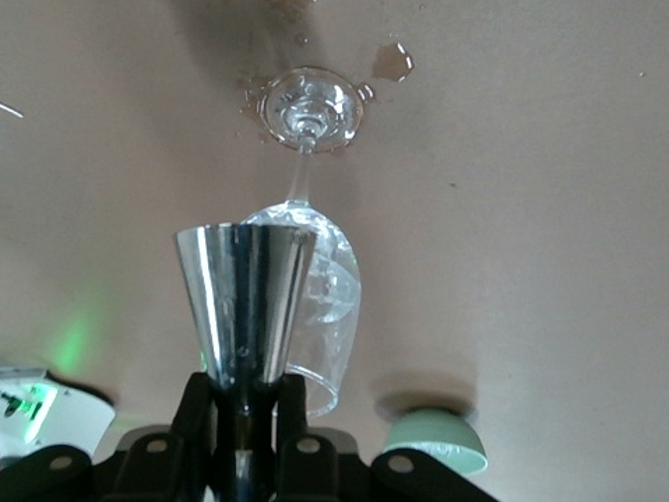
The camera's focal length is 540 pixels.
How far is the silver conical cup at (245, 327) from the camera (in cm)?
13.9
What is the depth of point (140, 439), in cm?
12.1
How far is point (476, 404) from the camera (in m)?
0.686
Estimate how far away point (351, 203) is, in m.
0.428
